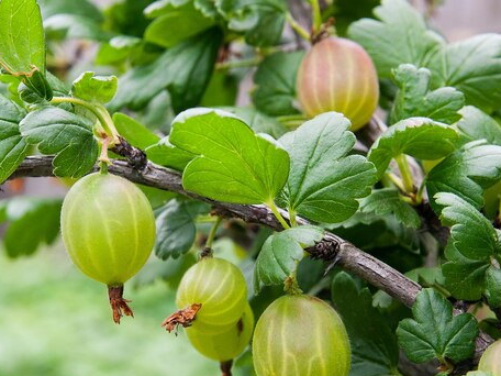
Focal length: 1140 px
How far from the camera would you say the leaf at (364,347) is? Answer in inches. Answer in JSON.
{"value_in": 9.7}
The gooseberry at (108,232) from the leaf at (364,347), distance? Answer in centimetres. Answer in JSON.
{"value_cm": 6.8}
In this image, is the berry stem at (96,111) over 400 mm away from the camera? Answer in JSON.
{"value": false}
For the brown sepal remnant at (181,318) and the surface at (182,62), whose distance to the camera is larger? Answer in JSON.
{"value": "surface at (182,62)"}
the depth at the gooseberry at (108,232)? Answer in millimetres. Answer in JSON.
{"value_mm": 210}
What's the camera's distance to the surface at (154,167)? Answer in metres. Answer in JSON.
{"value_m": 0.228}
